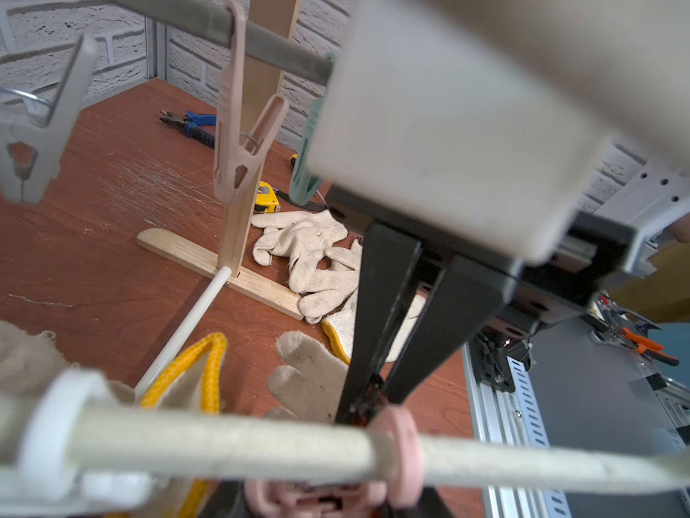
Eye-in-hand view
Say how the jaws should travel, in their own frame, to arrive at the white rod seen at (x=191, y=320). Go 14.6 centimetres left, 10.1 centimetres down and 19.2 centimetres forward.
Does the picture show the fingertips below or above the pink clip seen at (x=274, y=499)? The fingertips appear above the pink clip seen at (x=274, y=499) in the picture.
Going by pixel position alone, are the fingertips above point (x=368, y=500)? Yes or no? Yes.
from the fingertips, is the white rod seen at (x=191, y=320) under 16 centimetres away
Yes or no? No.
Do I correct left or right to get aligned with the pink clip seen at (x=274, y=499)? Left, no doubt.
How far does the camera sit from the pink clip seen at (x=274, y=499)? Roughly 7.8 centimetres from the viewpoint.
